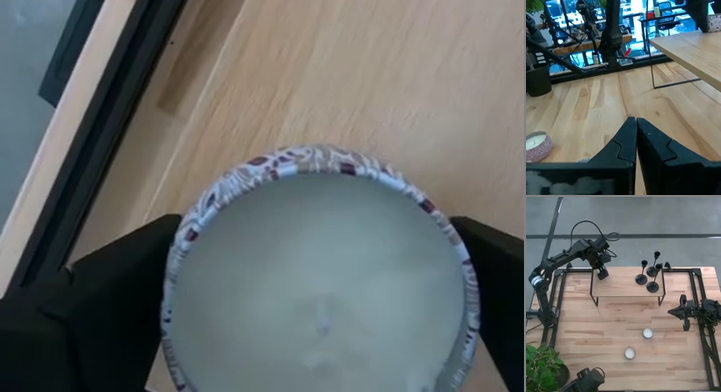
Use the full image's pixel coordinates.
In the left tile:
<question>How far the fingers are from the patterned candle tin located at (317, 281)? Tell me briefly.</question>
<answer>3 cm away.</answer>
